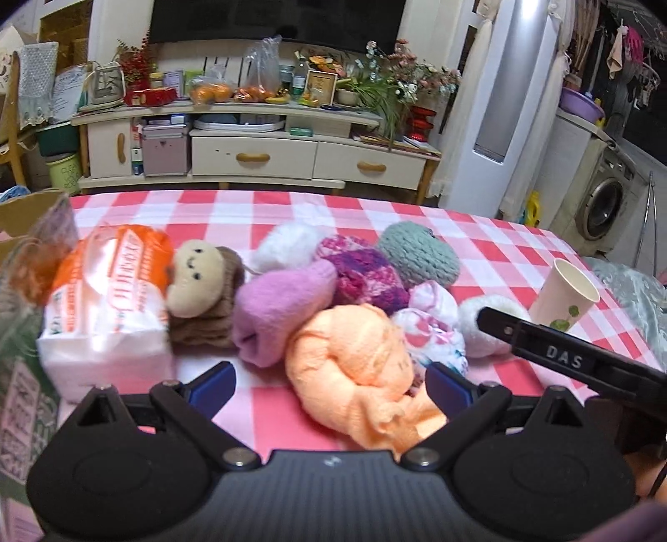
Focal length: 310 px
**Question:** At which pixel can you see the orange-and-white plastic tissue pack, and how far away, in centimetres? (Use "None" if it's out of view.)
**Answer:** (109,300), 14 centimetres

